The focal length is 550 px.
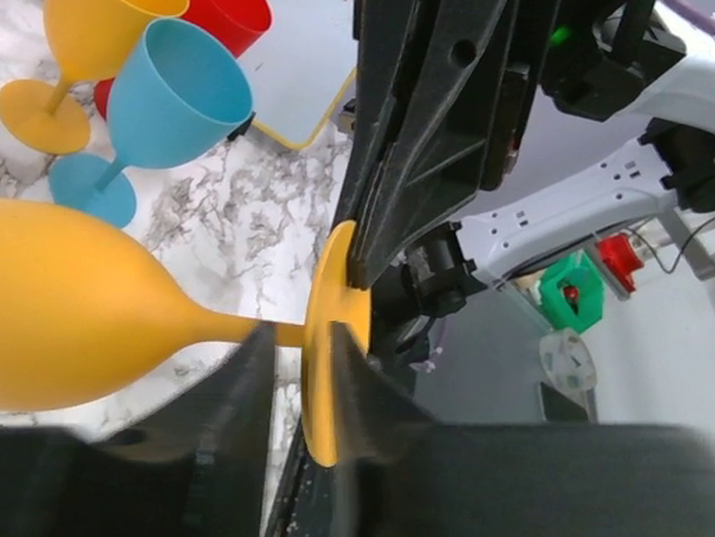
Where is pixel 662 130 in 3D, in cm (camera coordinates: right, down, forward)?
(27.1, -12.3, 49.6)

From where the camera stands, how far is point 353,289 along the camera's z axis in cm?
18.6

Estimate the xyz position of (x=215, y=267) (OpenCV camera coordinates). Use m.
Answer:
(-0.136, -0.001, 0.516)

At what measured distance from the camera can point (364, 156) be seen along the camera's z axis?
0.178 meters

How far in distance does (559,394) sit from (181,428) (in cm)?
96.1

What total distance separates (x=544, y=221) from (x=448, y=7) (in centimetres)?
40.0

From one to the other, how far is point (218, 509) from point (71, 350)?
0.315 feet

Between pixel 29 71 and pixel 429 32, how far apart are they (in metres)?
0.425

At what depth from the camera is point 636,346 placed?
2.725 m

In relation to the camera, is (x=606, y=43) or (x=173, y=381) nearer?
(x=606, y=43)

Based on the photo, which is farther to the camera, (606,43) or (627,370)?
(627,370)

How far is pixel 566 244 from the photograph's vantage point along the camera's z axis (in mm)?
544

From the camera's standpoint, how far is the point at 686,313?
8.764 ft

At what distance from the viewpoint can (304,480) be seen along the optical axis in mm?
487

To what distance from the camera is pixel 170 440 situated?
71 millimetres

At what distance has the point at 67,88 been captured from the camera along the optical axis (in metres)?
0.416

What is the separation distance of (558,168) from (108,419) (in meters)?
0.719

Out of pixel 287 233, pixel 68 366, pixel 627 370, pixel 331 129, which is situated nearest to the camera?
pixel 68 366

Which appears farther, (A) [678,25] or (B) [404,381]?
(B) [404,381]

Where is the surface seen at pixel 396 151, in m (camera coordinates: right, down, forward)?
(0.012, -0.038, 0.177)

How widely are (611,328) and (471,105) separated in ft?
9.911

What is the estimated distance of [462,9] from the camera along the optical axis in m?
0.168

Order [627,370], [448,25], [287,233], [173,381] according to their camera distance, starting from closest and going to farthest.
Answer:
[448,25], [173,381], [287,233], [627,370]
